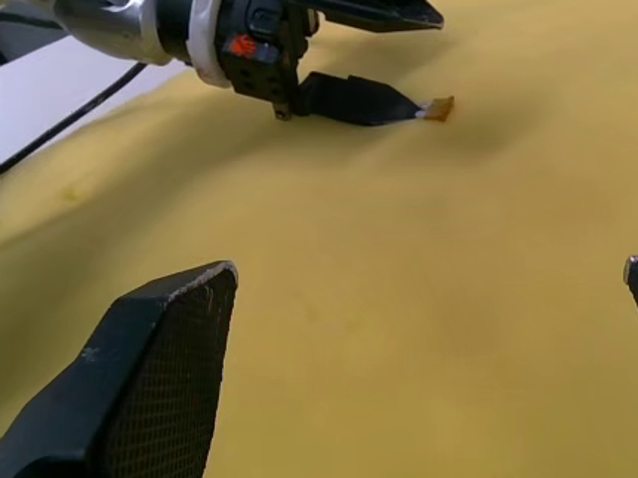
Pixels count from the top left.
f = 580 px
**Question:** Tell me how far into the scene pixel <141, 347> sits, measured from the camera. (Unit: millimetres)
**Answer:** 69 mm.

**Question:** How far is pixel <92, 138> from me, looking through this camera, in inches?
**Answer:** 15.6 in.

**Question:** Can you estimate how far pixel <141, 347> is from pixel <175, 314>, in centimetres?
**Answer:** 0.9 cm.

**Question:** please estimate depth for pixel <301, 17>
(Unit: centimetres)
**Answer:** 29.3 cm.

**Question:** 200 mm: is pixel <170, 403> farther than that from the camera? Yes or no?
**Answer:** No.

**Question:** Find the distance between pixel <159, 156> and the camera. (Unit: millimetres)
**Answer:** 362 mm.

